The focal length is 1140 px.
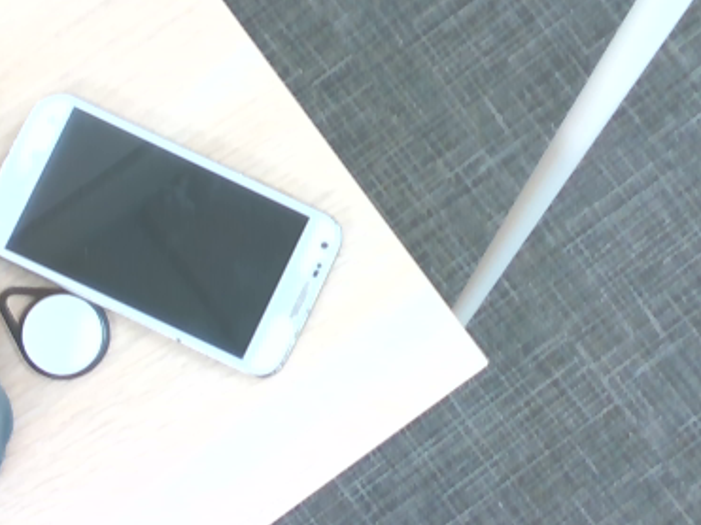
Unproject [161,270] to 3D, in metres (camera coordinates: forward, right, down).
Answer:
(0.440, -0.073, 0.003)

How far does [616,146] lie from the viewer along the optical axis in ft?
3.704

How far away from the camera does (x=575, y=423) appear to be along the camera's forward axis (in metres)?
1.115

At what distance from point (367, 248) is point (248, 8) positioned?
75.9cm

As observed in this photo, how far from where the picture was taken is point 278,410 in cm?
44.4

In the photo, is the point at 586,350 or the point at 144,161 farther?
the point at 586,350

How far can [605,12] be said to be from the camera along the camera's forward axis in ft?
3.784

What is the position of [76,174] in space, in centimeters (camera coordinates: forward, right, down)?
(44.0, -10.5, -3.4)

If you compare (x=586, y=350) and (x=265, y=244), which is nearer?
(x=265, y=244)

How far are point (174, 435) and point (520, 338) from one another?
71.5 centimetres

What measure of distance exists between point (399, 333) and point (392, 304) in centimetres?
1.1

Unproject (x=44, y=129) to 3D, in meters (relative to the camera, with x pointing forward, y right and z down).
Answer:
(0.441, -0.118, -0.051)

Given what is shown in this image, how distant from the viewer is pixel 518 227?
0.694 m

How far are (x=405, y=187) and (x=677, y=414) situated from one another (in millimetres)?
343

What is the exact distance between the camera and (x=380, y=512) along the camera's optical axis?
110.8cm

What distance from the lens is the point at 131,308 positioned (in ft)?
1.443

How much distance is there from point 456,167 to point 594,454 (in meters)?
0.311

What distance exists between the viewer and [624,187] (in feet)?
3.699

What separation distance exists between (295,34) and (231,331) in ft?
2.486

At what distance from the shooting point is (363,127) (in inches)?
45.14

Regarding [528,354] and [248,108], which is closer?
[248,108]
